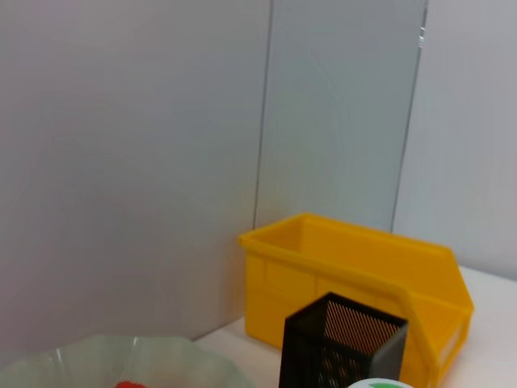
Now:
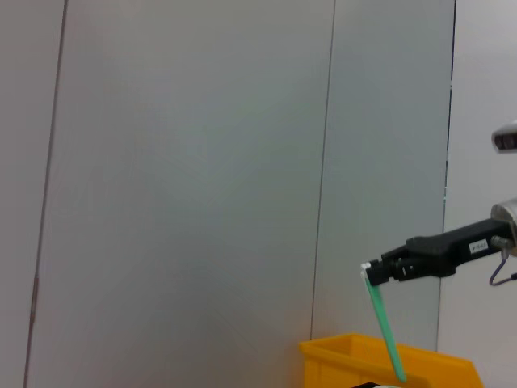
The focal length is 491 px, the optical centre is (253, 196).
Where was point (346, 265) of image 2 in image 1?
[299, 131]
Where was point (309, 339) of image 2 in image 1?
[252, 226]
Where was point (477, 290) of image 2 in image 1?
[447, 150]
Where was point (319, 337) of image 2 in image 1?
[264, 221]
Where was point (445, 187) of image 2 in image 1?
[422, 23]
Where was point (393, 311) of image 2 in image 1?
[352, 180]
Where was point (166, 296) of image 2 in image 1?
[35, 196]
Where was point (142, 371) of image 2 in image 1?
[10, 302]
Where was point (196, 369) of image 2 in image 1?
[97, 286]
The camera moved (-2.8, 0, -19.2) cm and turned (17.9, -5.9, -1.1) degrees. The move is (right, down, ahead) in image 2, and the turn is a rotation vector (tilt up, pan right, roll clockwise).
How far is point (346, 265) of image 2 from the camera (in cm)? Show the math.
Match in image 1: (299, 131)
Lens distortion: small
Corrected for the turn = (299, 131) rotated by (-17.9, 5.9, 1.1) degrees = (351, 287)
Parallax in y = 287 - 265 = 22 px
Pixels from centre = 287 - 196 = 91 px
Depth = (focal length * move down - pixels from centre * move ahead) / parallax = (491 * 0 - 91 * (-19.2)) / 22 = (0 - (-1747.2)) / 22 = 1747.2 / 22 = 79.4 cm
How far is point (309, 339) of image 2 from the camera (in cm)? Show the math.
Match in image 1: (252, 226)
Lens distortion: small
Corrected for the turn = (252, 226) rotated by (-17.9, 5.9, 1.1) degrees = (303, 390)
Parallax in y = 390 - 339 = 51 px
Pixels from centre = 390 - 196 = 194 px
Depth = (focal length * move down - pixels from centre * move ahead) / parallax = (491 * 0 - 194 * (-19.2)) / 51 = (0 - (-3724.8)) / 51 = 3724.8 / 51 = 73.0 cm
